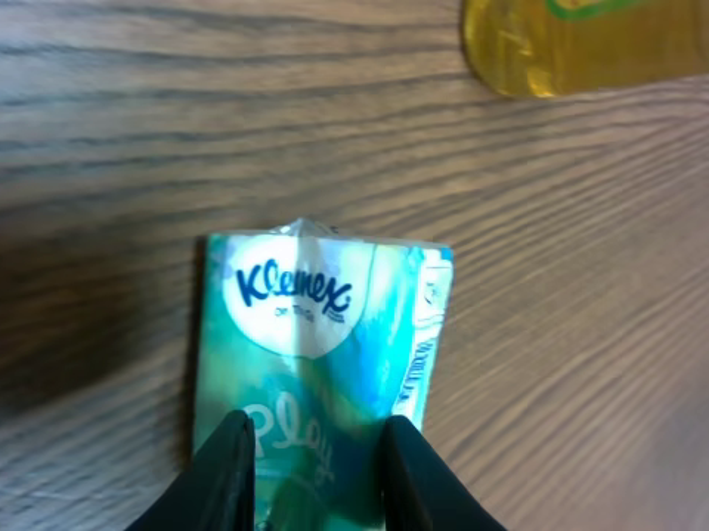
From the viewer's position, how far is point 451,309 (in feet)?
0.57

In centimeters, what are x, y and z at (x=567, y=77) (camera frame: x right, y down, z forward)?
(6.4, -5.7, 14.7)

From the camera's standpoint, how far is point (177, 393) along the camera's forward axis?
0.384 feet

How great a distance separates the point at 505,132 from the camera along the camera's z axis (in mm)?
180

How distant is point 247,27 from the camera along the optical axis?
11.7 centimetres

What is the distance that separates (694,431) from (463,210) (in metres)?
0.29

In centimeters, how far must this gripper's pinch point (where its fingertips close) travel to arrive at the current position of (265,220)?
5.9

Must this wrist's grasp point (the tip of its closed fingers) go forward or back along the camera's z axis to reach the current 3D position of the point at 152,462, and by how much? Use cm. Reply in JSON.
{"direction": "forward", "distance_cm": 2.0}

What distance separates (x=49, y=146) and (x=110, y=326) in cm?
4.1

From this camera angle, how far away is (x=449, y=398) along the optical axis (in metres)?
0.18

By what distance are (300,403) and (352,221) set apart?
0.07 meters

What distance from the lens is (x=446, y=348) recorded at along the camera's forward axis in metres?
0.17

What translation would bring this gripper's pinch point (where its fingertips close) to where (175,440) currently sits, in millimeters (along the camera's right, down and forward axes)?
(-41, 9, 23)

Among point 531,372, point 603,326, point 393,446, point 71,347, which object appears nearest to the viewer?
point 393,446

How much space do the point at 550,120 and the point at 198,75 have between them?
14.4cm

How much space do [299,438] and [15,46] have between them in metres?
0.09

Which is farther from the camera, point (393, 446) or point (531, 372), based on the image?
point (531, 372)

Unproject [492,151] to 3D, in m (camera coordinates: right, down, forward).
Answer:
(0.050, -0.042, 0.177)

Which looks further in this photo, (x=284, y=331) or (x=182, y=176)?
(x=182, y=176)

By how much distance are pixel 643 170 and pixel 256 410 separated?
24.1 cm

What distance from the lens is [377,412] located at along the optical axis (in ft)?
0.27

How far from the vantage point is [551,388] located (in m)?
0.22

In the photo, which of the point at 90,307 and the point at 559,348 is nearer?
the point at 90,307

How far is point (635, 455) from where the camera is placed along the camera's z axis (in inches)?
11.17

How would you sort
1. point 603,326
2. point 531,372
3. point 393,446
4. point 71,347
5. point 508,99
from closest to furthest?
point 393,446
point 71,347
point 508,99
point 531,372
point 603,326

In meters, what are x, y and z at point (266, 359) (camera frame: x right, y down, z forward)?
(-0.017, 0.018, 0.092)

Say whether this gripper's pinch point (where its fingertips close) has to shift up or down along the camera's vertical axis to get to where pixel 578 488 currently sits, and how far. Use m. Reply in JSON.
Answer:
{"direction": "down", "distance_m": 0.079}
